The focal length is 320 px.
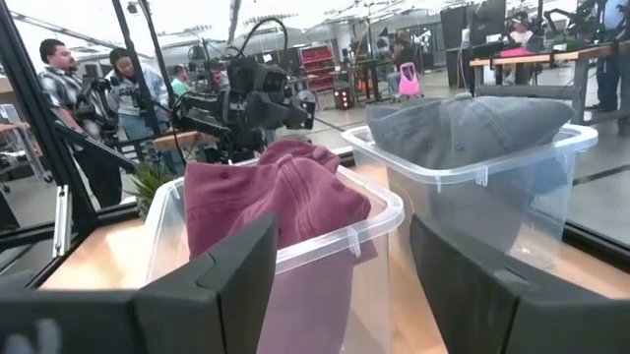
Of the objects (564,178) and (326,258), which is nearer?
(326,258)

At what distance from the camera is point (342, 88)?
4925 millimetres

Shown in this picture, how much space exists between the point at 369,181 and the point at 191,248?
0.161 meters

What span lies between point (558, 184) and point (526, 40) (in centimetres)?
394.3

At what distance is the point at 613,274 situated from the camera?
319 mm

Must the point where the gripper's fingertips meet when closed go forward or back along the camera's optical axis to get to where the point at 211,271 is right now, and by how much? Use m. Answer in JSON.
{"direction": "back", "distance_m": 0.043}

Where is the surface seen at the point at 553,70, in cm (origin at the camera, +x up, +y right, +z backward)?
(108.1, 241.8, -324.1)

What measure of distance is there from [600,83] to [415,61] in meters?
2.286

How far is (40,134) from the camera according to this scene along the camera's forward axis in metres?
0.623

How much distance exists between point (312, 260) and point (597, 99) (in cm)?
409.8

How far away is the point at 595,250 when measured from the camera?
34.7 centimetres

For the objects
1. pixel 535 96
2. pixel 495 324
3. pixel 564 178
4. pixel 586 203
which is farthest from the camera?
pixel 535 96

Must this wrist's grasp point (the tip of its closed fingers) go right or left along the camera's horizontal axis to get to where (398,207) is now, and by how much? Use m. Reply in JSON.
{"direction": "right", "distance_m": 0.045}

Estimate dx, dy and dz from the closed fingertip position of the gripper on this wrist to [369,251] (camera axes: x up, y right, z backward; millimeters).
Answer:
(-32, 26, -110)

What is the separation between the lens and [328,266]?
8.31 inches

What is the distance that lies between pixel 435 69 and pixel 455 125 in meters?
5.065

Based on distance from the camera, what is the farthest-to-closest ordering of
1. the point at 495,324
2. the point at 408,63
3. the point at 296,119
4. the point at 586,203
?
the point at 408,63
the point at 586,203
the point at 296,119
the point at 495,324

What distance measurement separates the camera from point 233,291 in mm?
68

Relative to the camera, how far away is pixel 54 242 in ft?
2.002

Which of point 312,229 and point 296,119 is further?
point 296,119

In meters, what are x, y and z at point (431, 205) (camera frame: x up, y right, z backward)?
(-0.022, 0.090, -0.250)

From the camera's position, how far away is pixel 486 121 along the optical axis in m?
0.287

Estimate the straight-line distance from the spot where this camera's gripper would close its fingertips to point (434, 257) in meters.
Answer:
0.030

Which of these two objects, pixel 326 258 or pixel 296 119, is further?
pixel 296 119

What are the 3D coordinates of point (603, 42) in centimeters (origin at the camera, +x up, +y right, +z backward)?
(122.7, 264.0, -292.9)

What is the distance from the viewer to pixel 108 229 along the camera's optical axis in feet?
2.218

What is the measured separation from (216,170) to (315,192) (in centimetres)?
12.0
